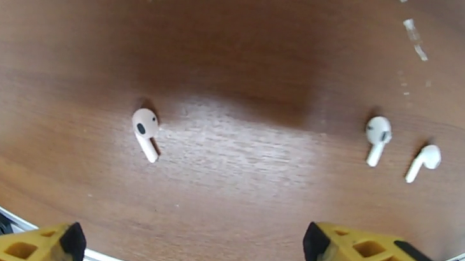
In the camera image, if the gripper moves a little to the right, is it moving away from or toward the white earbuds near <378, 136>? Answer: toward
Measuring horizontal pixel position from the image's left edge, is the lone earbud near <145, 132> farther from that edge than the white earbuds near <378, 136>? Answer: no
